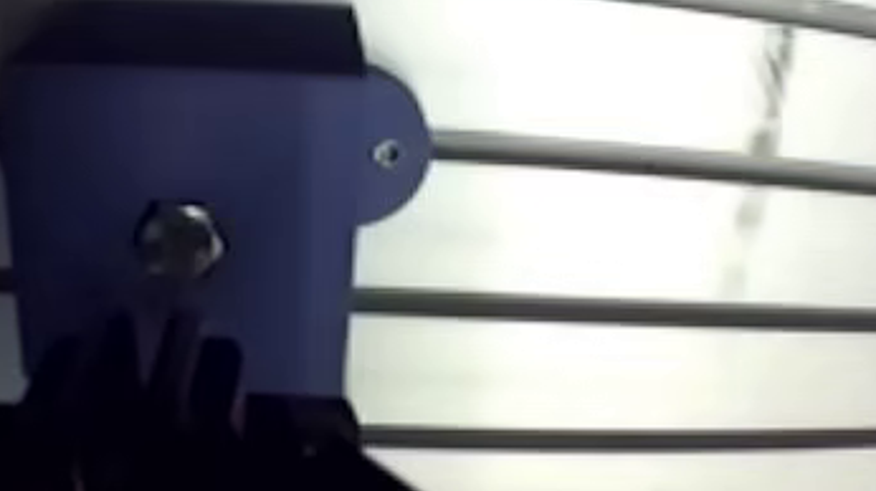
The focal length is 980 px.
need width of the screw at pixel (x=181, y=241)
Something like 1.8 cm.
